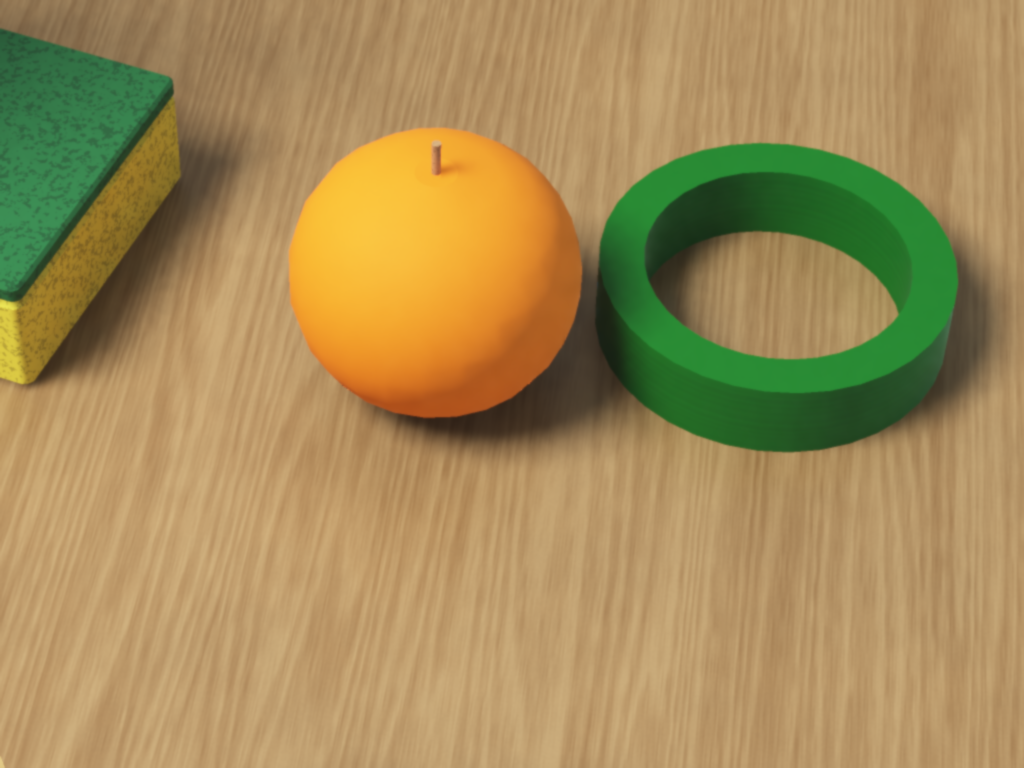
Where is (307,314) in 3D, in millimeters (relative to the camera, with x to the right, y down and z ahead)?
(-55, -19, 730)

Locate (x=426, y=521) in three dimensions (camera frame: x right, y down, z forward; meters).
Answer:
(-0.023, 0.037, 0.735)

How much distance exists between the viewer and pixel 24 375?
760 mm

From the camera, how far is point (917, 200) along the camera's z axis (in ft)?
2.599

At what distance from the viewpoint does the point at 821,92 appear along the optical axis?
2.825 feet

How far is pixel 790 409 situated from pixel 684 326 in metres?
0.038

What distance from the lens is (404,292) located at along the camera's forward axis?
2.326 ft

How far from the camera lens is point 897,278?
2.594 ft

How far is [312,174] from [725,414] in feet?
0.526

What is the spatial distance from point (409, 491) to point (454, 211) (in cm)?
8.1

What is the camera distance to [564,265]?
0.728 m

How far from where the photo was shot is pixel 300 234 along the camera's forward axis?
733 millimetres

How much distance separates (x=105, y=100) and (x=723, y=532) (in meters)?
0.219

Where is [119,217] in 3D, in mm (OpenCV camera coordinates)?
(-113, -48, 788)

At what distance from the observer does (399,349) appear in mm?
715

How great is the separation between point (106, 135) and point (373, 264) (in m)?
0.112

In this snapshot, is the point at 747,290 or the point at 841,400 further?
the point at 747,290

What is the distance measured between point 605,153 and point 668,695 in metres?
0.207

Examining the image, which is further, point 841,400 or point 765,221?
point 765,221

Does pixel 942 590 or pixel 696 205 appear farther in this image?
pixel 696 205

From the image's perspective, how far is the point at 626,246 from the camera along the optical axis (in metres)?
0.775
